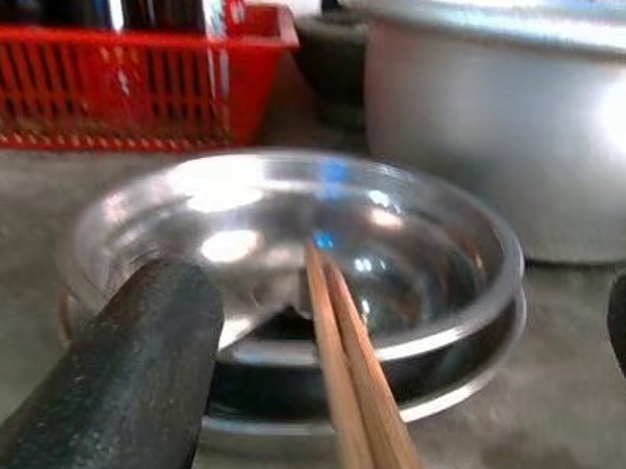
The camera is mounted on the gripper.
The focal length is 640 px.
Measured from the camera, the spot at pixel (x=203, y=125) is 45 cm away.
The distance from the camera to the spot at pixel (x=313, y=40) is 51 cm.
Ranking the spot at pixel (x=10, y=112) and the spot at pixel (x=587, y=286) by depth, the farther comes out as the spot at pixel (x=10, y=112).
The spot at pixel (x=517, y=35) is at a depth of 25 cm.
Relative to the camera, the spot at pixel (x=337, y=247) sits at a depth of 28 cm.
